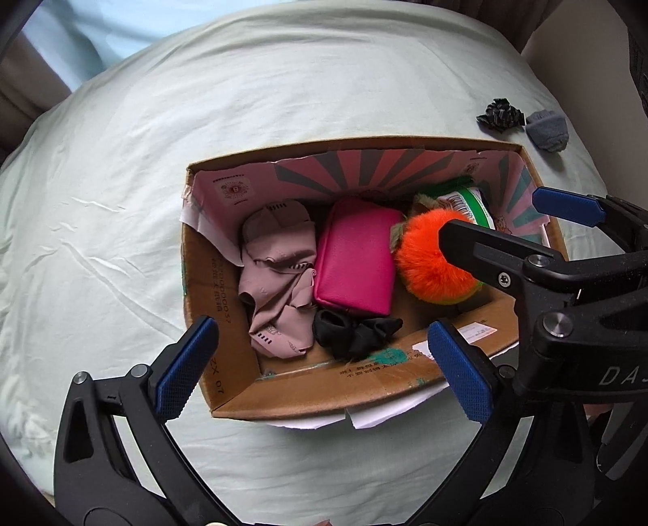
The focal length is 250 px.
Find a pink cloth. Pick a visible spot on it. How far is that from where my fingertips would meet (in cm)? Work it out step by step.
Where the fingertips would meet: pixel (323, 313), depth ≈ 13.1 cm
Pink cloth: pixel (275, 275), depth ≈ 20.1 cm
Ahead = object depth − fingertip depth = 20.1 − 13.1 = 7.0 cm
Right of the fingertips ≈ -3.9 cm
Down from the fingertips ≈ -1.3 cm
Straight-line distance = √(ahead² + right² + down²) = √(7.0² + (-3.9)² + (-1.3)²) = 8.1 cm
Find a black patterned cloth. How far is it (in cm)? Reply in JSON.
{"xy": [500, 115], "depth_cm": 26.4}
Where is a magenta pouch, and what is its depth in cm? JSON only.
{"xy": [357, 254], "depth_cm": 19.8}
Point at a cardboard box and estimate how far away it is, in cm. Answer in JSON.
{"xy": [283, 384], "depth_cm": 16.0}
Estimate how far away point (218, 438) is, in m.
0.18
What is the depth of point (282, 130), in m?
0.27
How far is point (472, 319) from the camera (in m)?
0.19
